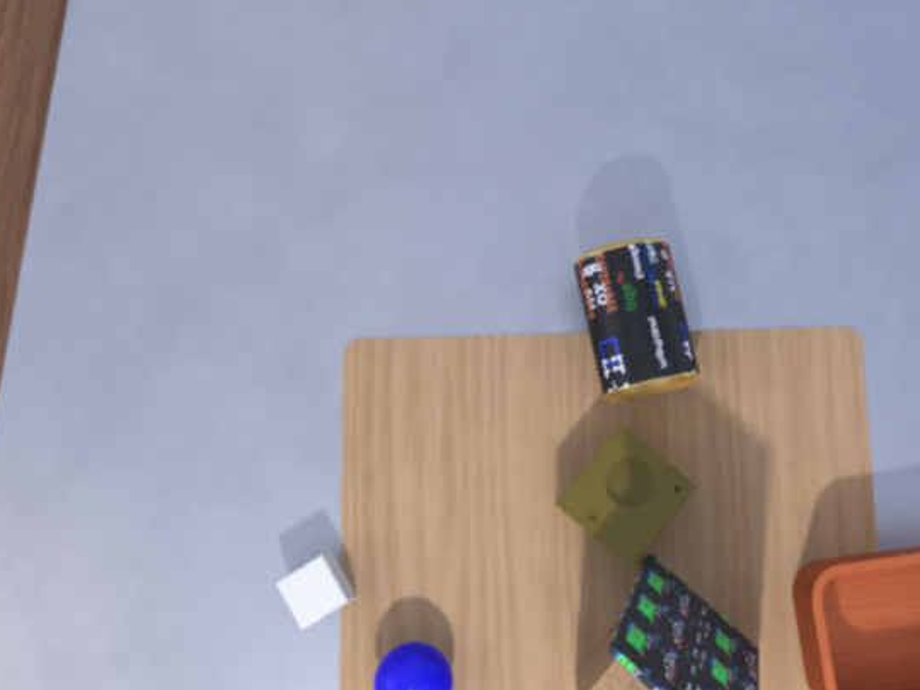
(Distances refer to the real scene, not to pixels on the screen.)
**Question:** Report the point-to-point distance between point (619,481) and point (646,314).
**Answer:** 4.9 in

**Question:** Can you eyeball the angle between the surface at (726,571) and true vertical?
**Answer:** 90°

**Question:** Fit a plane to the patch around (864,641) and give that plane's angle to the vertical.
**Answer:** 90°

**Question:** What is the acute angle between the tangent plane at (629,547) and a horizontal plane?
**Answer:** 0°

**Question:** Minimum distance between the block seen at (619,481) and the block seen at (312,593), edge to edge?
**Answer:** 6.5 in

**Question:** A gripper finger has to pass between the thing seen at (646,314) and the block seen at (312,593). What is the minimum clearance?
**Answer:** 9.3 in

